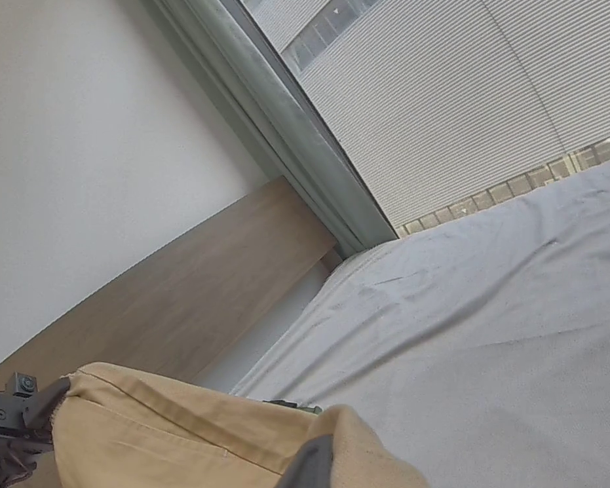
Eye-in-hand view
what is distance of pixel column 419, row 108 to the camera Answer: Approx. 114.7 cm.
distance from pixel column 564, row 110 to pixel column 226, row 250? Answer: Approx. 122.9 cm.
What's the spatial distance between pixel column 199, row 156 and pixel column 324, row 390? Answer: Approx. 106.3 cm.
Of pixel column 226, row 250 and pixel column 324, row 390, which is a longer way from the camera? Answer: Pixel column 226, row 250.
hey which is further back, pixel column 199, row 156 or pixel column 510, row 382 Answer: Pixel column 199, row 156.
